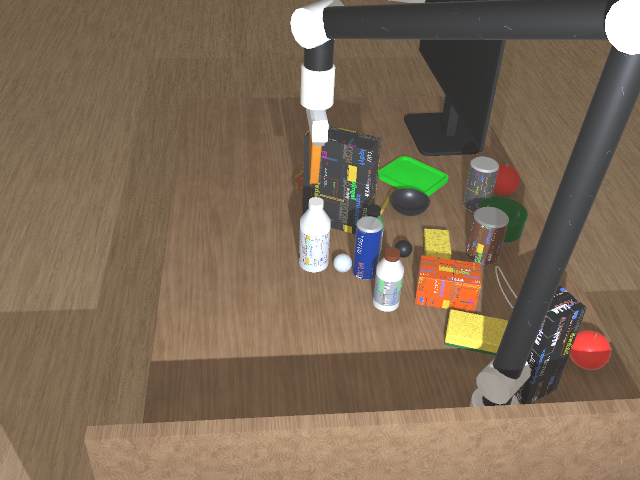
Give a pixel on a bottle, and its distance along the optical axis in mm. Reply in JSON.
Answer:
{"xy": [388, 281], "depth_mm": 1383}

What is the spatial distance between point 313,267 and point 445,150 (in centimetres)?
60.9

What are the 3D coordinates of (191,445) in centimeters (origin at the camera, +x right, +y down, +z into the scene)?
(-15.5, 24.8, 86.2)

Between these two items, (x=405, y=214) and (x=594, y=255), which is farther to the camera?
(x=594, y=255)

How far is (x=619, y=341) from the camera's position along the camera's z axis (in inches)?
93.07

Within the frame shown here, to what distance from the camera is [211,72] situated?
3821 mm

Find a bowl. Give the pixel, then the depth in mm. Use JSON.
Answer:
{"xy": [409, 201], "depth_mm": 1726}

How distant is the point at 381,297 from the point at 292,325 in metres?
0.184

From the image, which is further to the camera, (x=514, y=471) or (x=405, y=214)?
(x=405, y=214)

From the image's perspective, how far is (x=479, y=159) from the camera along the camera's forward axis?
1.668 meters

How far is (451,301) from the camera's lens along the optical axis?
1.431m

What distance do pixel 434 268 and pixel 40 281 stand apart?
1606 millimetres

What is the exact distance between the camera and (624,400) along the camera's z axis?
0.914 metres

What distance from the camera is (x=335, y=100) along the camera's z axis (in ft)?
6.995

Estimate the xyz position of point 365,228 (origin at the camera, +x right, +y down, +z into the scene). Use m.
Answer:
(0.091, -0.023, 1.424)

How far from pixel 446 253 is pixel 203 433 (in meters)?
0.829

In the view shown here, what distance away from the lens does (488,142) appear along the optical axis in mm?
1972

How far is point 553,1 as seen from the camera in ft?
2.723

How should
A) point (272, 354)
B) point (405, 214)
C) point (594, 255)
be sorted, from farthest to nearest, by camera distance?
1. point (594, 255)
2. point (405, 214)
3. point (272, 354)
